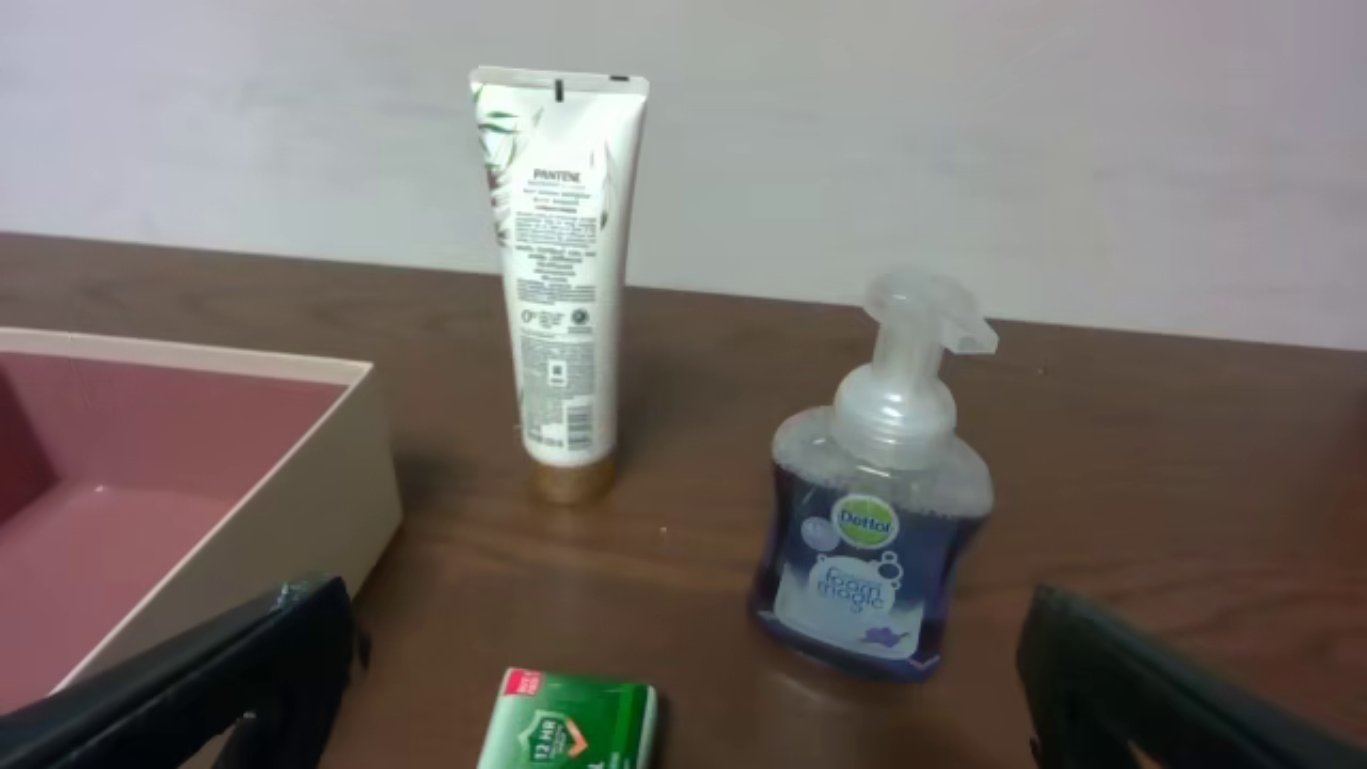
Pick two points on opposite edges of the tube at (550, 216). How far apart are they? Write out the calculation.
Real span ≈ 19.8 cm
Endpoints: (534, 473), (560, 72)
Apparent span = √((560 - 534)² + (473 - 72)²) = 402 px
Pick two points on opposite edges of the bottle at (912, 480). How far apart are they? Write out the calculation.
Real span ≈ 7.9 cm
Endpoints: (775, 434), (990, 506)
Apparent span = √((990 - 775)² + (506 - 434)²) = 227 px
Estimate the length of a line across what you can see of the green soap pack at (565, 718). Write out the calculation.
Real span ≈ 5.6 cm
Endpoints: (492, 718), (654, 718)
Apparent span = 654 - 492 = 162 px
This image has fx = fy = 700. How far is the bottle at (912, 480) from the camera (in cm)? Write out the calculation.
Depth = focal length × real span / apparent span = 700 × 7.9 / 227 = 24.4 cm
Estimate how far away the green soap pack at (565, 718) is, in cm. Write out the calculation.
Depth = focal length × real span / apparent span = 700 × 5.6 / 162 = 24.2 cm
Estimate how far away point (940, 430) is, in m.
0.24
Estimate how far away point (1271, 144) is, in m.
0.50
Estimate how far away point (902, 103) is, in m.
0.52
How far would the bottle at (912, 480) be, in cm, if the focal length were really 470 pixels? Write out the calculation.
Depth = focal length × real span / apparent span = 470 × 7.9 / 227 = 16.4 cm
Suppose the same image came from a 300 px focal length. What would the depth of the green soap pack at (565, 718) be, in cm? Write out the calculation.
Depth = focal length × real span / apparent span = 300 × 5.6 / 162 = 10.4 cm
